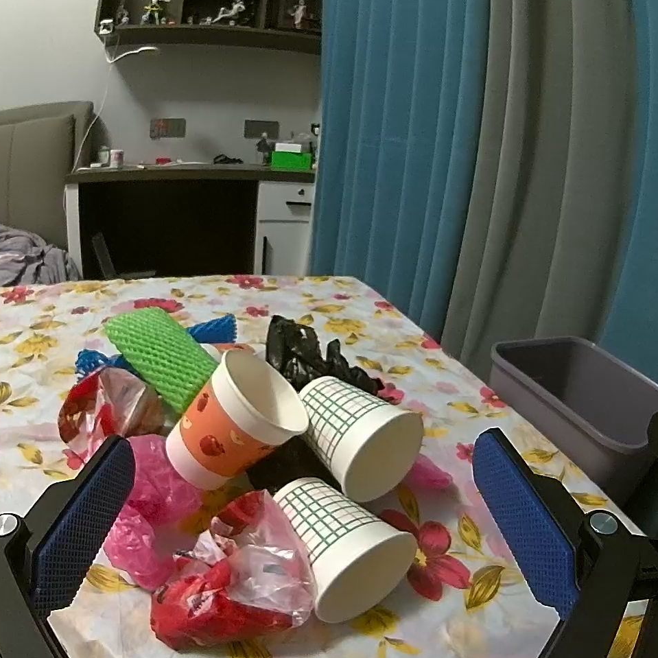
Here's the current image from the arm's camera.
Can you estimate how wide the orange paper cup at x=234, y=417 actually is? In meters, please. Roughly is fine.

Close to 0.06 meters.

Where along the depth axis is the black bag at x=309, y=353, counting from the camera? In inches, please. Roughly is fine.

The black bag at x=309, y=353 sits about 13 inches away.

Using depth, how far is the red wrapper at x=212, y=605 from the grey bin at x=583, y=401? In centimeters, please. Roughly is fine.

Around 60 centimeters.

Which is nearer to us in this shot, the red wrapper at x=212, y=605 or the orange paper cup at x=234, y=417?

The red wrapper, I think.

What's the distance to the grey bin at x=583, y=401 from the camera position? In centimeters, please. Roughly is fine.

53 centimeters, roughly.

